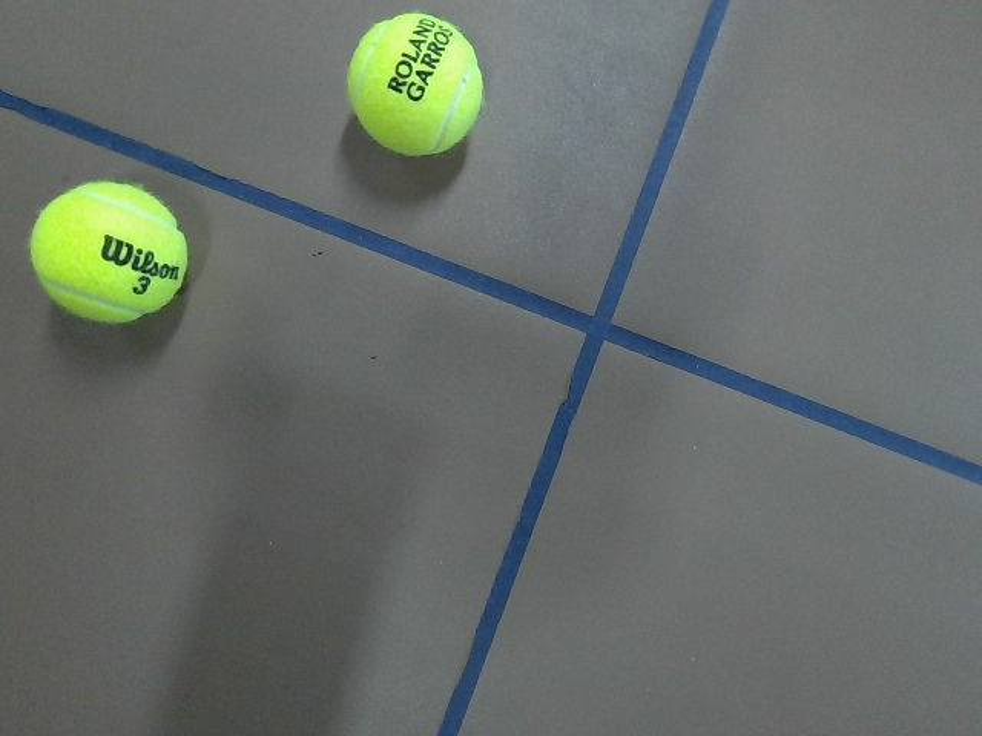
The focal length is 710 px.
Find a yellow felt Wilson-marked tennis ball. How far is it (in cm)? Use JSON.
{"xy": [109, 253], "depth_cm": 32.4}
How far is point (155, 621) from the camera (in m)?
0.369
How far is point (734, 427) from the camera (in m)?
0.391
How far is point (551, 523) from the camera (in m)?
0.382
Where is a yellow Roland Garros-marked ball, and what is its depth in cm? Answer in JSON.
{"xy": [413, 86], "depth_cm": 33.8}
